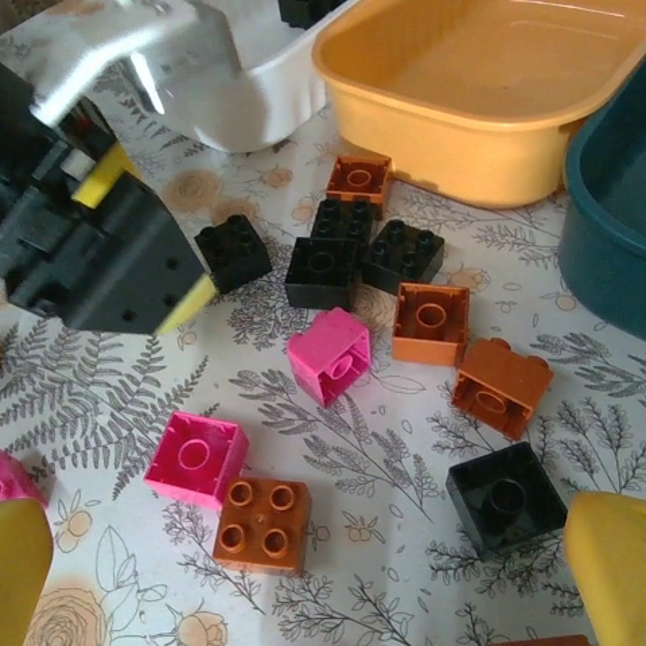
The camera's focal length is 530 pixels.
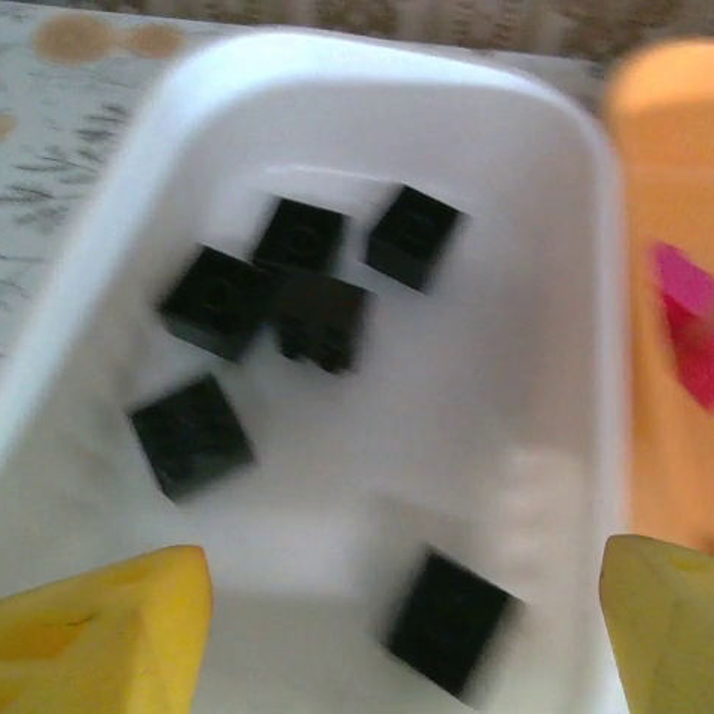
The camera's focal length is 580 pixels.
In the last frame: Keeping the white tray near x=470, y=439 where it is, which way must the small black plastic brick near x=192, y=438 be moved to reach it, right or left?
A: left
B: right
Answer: B
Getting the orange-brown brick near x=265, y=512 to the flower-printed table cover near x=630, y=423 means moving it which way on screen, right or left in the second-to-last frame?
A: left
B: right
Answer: B
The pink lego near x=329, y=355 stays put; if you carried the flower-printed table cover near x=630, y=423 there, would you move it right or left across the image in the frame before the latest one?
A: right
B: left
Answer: B
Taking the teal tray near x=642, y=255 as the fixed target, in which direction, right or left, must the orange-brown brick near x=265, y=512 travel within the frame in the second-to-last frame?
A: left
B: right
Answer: B
